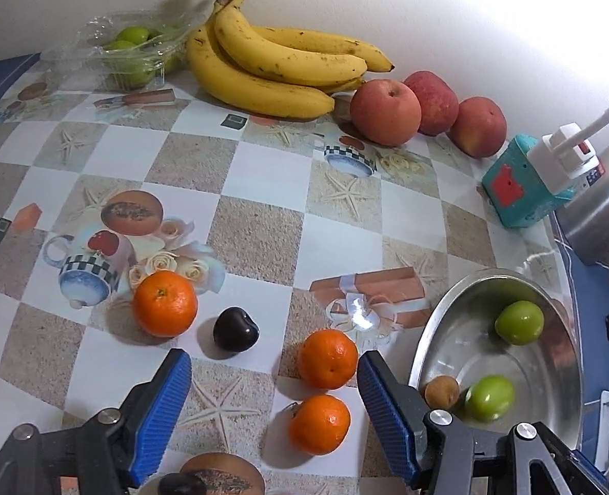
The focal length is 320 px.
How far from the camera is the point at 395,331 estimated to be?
21.7 centimetres

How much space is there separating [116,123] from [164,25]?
0.175 metres

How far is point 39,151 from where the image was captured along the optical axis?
0.217 metres

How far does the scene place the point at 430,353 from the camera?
20.6 cm

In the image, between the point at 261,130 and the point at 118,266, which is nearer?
the point at 118,266

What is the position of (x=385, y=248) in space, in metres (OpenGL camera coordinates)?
(0.065, 0.000, -0.247)

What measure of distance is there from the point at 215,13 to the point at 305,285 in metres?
0.293

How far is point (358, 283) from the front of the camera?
0.226 meters

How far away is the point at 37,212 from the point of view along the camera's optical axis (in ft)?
0.635

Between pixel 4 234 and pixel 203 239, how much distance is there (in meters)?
0.184

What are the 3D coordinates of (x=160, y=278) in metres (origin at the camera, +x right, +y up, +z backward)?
(-0.082, -0.017, -0.167)

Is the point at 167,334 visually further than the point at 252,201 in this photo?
No

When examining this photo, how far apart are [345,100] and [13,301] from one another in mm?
386

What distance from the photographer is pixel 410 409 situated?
7.4 cm

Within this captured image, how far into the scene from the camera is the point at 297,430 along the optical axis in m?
0.149

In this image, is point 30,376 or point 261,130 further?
point 261,130

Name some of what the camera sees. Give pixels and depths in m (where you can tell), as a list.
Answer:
- clear tray [135, 47]
- table [276, 228]: 0.231 m

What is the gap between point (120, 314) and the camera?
17.8 cm
